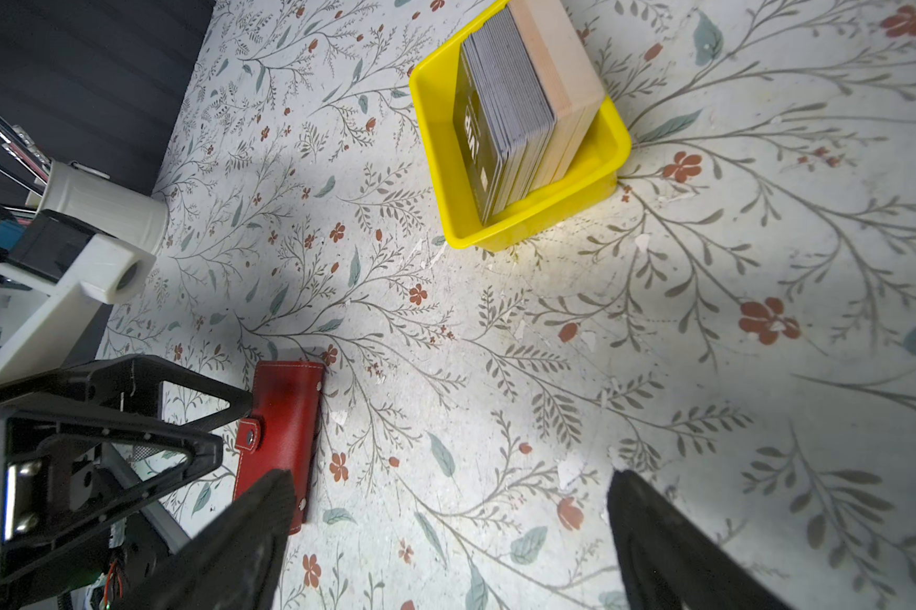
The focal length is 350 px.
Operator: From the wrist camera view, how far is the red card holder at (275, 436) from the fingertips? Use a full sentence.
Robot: Measured at the fingertips, my distance to the red card holder at (275, 436) is 0.202 meters.
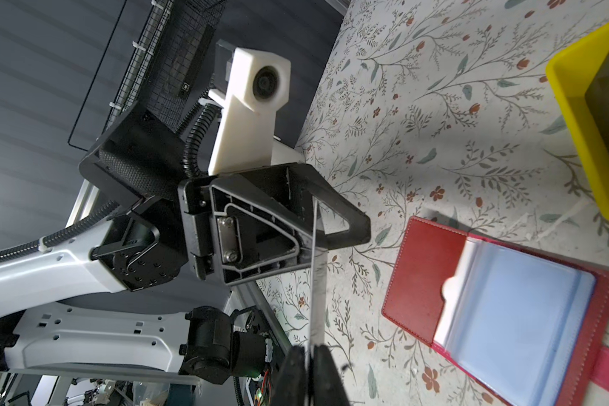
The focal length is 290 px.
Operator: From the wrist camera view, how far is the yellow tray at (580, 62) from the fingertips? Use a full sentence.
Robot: Measured at the fingertips, my distance to the yellow tray at (580, 62) is 0.265 meters.
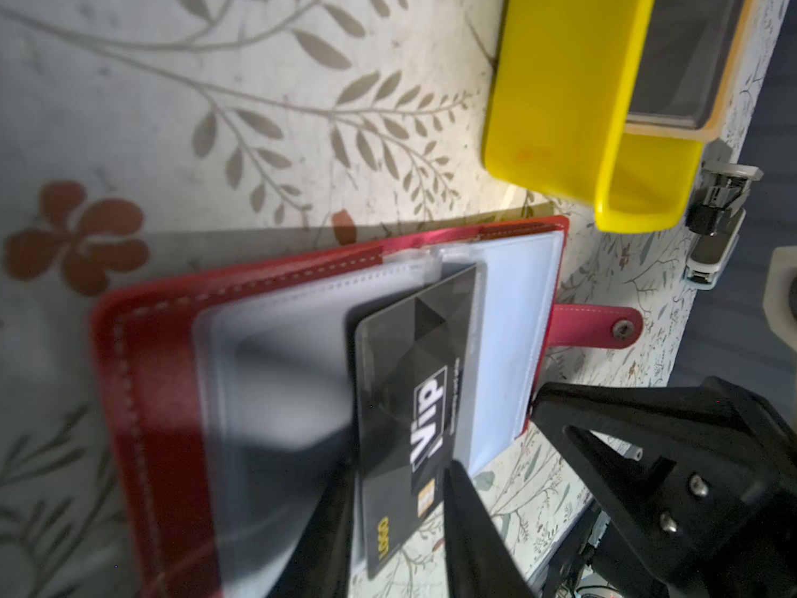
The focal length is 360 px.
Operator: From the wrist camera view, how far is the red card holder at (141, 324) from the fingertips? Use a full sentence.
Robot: Measured at the fingertips, my distance to the red card holder at (141, 324) is 0.070 meters.
